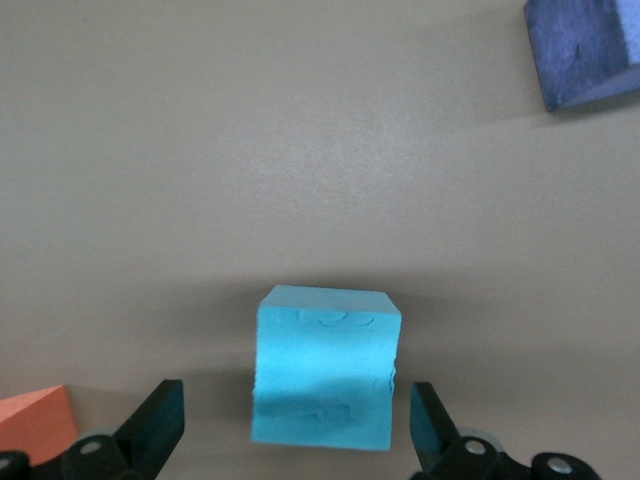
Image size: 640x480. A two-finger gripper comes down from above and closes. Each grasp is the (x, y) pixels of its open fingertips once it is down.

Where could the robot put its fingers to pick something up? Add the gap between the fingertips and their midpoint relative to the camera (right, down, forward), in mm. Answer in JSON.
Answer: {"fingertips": [[244, 350], [406, 362]], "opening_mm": 81, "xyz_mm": [1, 56, 194]}

